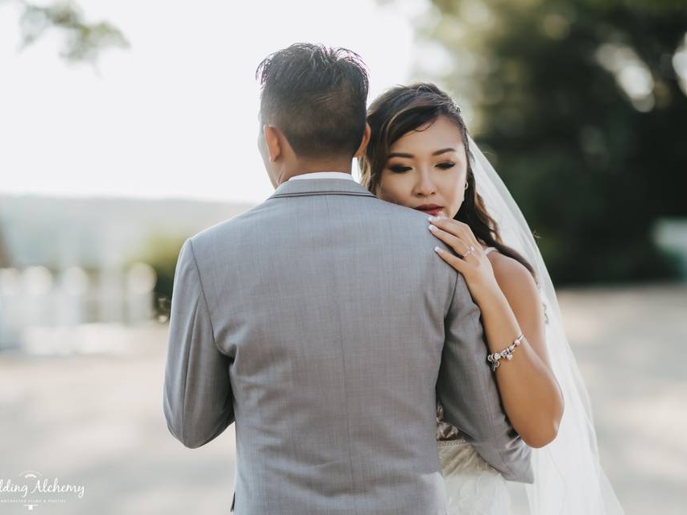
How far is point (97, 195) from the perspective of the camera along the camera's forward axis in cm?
1480

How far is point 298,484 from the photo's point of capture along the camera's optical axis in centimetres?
164

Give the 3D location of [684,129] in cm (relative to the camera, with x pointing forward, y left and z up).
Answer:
(1957, -856, 323)

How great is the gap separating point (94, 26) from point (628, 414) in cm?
530

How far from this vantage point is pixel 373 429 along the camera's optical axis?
1.63 metres

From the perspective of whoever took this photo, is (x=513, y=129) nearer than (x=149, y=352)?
No

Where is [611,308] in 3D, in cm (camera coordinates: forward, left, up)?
(1347, -463, -88)

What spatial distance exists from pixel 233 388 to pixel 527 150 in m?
19.0

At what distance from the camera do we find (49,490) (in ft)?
16.2

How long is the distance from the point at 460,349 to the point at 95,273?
47.6ft

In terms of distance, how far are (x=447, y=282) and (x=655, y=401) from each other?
612 cm

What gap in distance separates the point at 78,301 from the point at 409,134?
9.46 m

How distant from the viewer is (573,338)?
1066 cm

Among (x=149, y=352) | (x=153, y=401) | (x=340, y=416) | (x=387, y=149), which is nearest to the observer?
(x=340, y=416)

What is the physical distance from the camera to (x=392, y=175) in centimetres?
217

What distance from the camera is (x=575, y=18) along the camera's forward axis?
62.0 feet

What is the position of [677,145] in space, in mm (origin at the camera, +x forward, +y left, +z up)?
(19616, -8415, 2829)

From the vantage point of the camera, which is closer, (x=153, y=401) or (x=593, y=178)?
(x=153, y=401)

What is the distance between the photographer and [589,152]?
19.5 m

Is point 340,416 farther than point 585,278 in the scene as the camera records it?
No

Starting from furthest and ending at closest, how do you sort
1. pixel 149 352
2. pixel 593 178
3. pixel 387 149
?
pixel 593 178
pixel 149 352
pixel 387 149

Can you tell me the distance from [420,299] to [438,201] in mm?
561

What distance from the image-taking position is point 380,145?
2.14 metres
